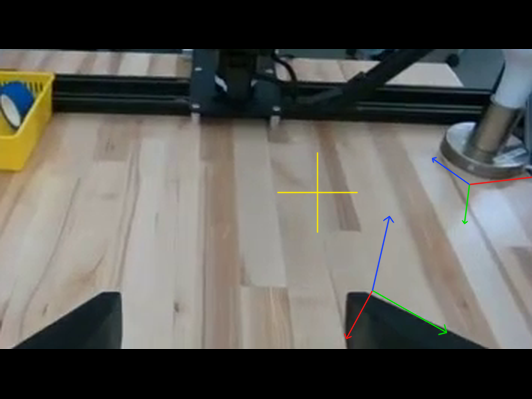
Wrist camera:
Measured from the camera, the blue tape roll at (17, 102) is 22 inches away.
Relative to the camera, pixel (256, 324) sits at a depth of 17 inches.
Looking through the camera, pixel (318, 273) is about 19 inches away.
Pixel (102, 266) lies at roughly 18 inches from the camera.
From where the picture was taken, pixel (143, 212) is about 20 inches away.
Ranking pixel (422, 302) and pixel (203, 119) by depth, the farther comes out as pixel (203, 119).
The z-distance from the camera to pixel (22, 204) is 20 inches.
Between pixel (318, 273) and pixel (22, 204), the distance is 13 inches.
